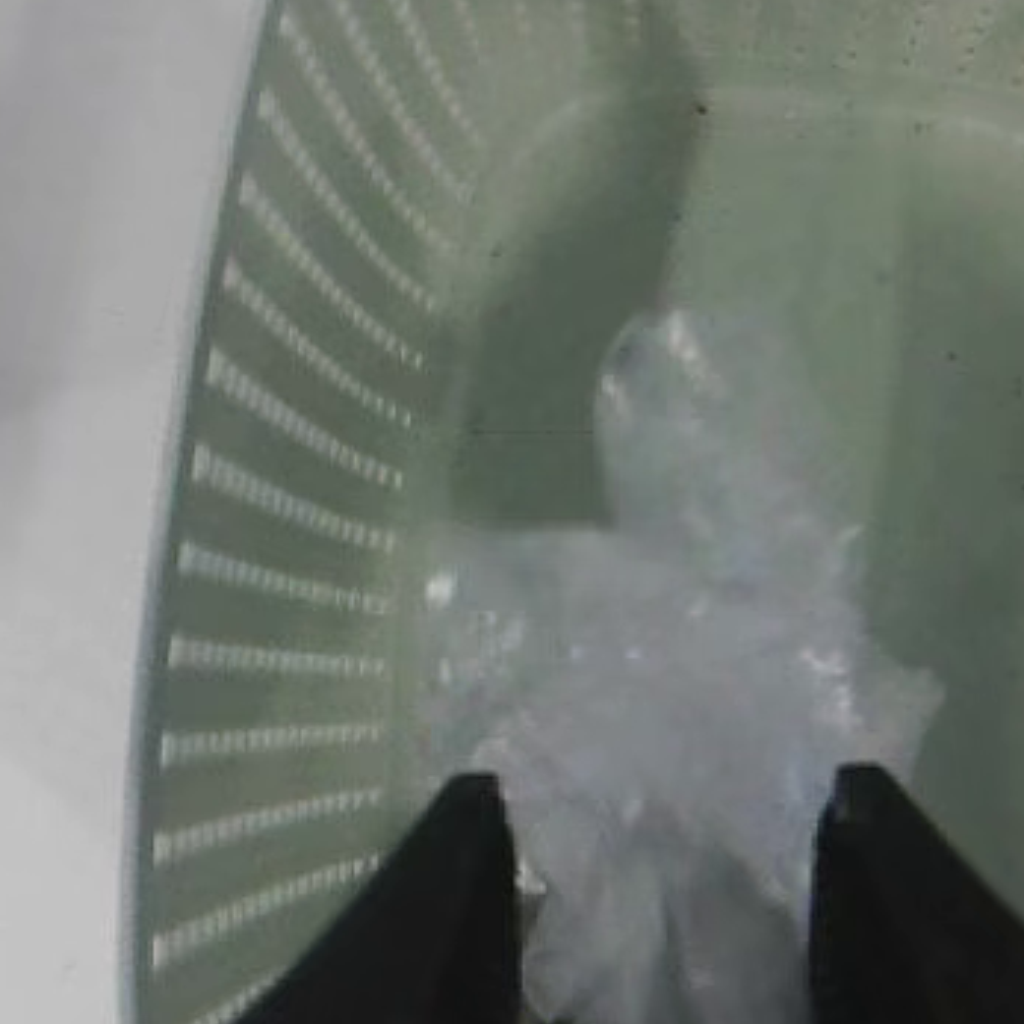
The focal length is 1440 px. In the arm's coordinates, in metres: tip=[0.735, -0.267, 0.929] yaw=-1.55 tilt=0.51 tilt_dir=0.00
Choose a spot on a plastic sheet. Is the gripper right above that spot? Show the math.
Plastic sheet: pixel (680, 656)
Going straight down, the gripper lands at: (637, 721)
Error right in the image ≈ 0.007 m
Error up in the image ≈ 0.011 m
Image right, in the arm's axes = (cos(yaw), sin(yaw)) = (cos(-1.55), sin(-1.55)) = (0.021, -1.000)
Image up, in the arm's axes = (-sin(yaw), cos(yaw)) = (1.000, 0.021)
Move = error right × image right + error up × image up = 0.007 × (0.021, -1.000) + 0.011 × (1.000, 0.021) = (0.011, -0.007) m
Target = tip + move = (0.735, -0.267) + (0.011, -0.007) = (0.746, -0.274) m
Distance to move = √(0.011² + (-0.007)²) = 0.013 m
Lined up (within 0.02 m)? 0.013 < 0.02, so yes
